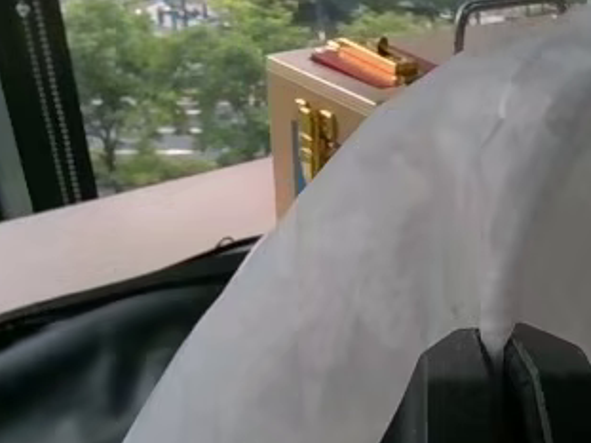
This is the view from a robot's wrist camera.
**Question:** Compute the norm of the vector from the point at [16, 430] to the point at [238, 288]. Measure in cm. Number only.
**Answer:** 23.3

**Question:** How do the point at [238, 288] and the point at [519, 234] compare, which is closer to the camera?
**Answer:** point at [519, 234]

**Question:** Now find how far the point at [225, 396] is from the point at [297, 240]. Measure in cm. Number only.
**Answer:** 3.2

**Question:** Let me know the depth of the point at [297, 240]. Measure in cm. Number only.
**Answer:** 14.5

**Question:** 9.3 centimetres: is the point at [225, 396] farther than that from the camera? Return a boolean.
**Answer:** True

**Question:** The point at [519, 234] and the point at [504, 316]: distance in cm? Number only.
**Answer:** 1.3

